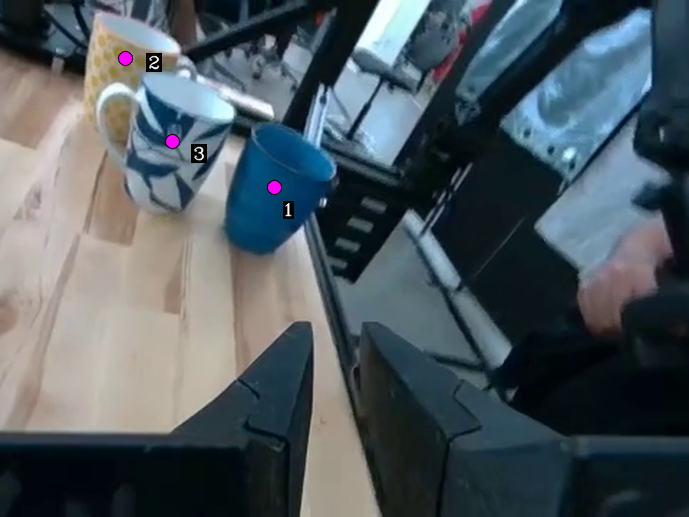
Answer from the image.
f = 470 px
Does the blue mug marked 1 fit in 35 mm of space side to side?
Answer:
No.
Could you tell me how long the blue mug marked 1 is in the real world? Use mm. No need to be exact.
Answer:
126 mm.
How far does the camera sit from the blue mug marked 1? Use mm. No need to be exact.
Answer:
409 mm.
